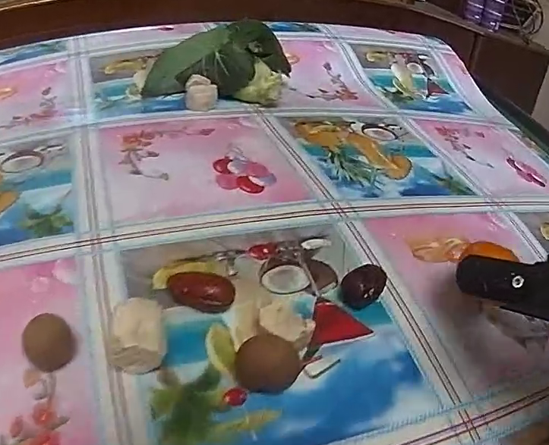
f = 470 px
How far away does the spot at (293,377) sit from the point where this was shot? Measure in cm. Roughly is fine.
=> Approximately 18 cm
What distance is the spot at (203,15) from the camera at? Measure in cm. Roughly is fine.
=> Approximately 116 cm
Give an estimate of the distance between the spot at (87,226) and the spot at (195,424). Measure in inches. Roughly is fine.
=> Approximately 5 in
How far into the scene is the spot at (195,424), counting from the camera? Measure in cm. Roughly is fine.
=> Approximately 17 cm
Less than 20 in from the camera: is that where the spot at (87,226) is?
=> Yes
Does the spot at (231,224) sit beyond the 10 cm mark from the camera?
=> Yes
